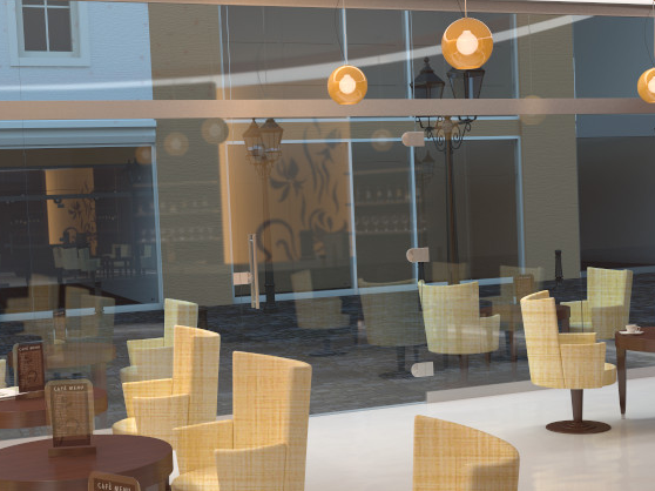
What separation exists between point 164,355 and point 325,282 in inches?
58.3

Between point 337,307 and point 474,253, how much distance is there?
1.39 m

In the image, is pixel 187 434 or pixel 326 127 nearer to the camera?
pixel 187 434

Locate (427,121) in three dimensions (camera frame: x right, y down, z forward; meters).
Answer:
(0.87, -1.07, 9.06)

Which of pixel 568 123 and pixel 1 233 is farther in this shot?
pixel 568 123

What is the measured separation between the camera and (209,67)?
328 inches

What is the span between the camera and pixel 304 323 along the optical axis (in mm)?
8661

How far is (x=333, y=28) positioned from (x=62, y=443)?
201 inches

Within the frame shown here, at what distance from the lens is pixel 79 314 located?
7976 millimetres

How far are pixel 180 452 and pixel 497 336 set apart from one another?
4835 mm

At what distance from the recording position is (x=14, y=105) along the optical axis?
7776 mm

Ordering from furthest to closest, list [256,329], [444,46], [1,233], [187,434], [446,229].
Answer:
[446,229] → [256,329] → [1,233] → [444,46] → [187,434]

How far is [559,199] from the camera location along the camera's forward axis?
31.4ft

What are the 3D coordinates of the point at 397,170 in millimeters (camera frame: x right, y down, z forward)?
(598, -638, 8957)

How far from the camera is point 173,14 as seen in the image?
8223 mm

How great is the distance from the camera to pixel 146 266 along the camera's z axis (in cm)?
816

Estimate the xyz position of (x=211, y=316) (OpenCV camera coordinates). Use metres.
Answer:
(-0.93, 0.57, 8.37)

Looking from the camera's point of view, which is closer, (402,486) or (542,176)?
(402,486)

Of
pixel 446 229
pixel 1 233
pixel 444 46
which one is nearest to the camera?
pixel 444 46

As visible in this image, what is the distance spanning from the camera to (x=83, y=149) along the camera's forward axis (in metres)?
7.98

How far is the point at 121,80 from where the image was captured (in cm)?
808

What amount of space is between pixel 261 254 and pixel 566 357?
2.58 meters

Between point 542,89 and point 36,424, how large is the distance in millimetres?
5700
